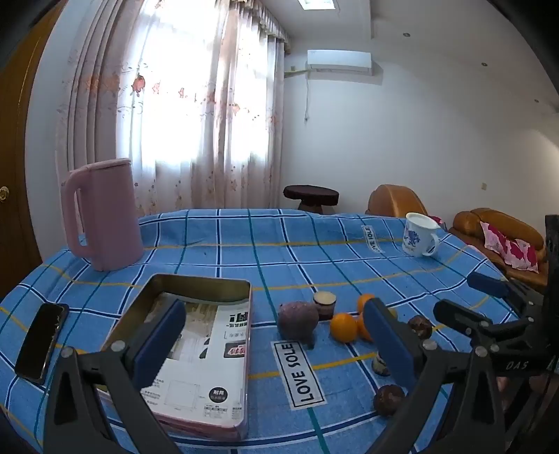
Q: For this image, determine the depth of the spot at (x=414, y=233).
A: Around 0.46 m
Q: What distance is the spot at (x=217, y=139) from the camera at?
A: Around 1.43 m
Q: Which of the spot at (x=177, y=115) and the spot at (x=428, y=360) is the camera farther from?
A: The spot at (x=177, y=115)
Q: Say which is more distant from the camera: the spot at (x=182, y=172) or the spot at (x=290, y=161).
A: The spot at (x=290, y=161)
Q: Tell me the distance from the viewpoint to the spot at (x=298, y=133).
A: Around 2.47 m
Q: What is the direct line distance between the spot at (x=298, y=133) and the spot at (x=428, y=360)?
A: Around 2.80 m
Q: distance from the spot at (x=290, y=161) to the spot at (x=414, y=233)?
A: Around 2.38 m
